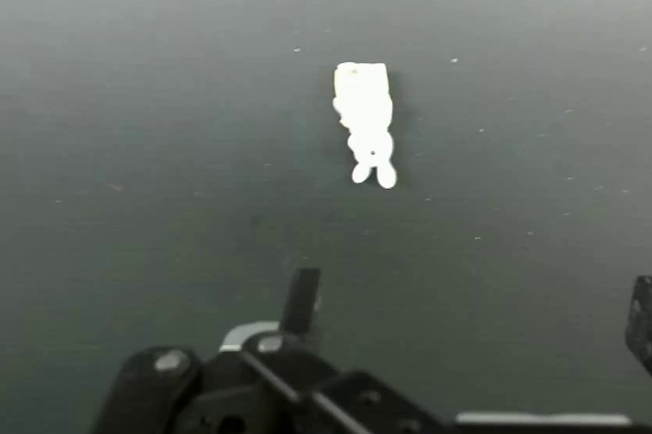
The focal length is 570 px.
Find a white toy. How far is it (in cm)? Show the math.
Location: (367, 113)
Endpoints: (360, 63), (367, 178)
Size in pixels = √((367 - 360)² + (178 - 63)²) = 115 px
Real size ≈ 9.3 cm
Distance from the camera = focal length × real size / size in pixels = 570 × 9.3 / 115 = 46.1 cm
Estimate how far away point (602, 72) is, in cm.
44.8
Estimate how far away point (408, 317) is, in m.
0.531
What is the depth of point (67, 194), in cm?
48.2
